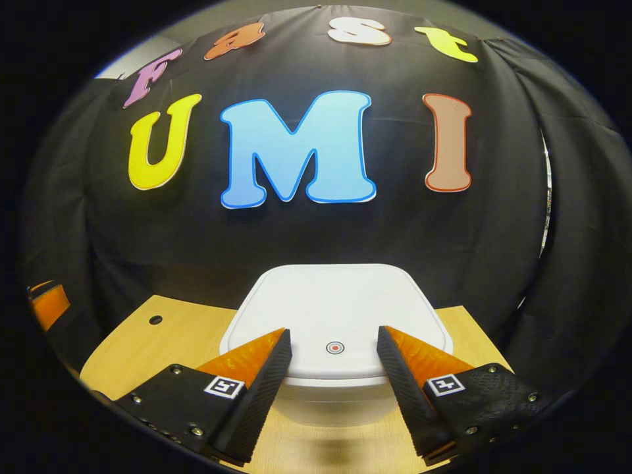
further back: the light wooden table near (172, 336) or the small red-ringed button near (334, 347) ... light wooden table
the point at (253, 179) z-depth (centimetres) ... 42.1
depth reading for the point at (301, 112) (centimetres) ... 37.5
